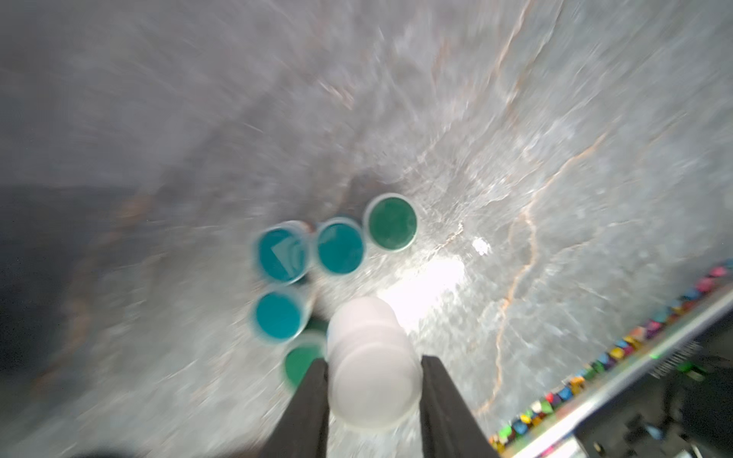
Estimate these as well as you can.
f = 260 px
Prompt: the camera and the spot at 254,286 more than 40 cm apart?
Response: Nope

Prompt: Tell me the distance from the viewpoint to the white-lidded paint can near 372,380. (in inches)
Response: 3.1 in

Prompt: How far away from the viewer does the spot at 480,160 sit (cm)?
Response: 18.0 cm

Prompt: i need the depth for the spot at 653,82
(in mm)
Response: 181 mm

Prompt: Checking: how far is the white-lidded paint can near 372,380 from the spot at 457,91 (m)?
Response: 0.170 m

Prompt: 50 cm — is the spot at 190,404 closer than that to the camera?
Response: Yep

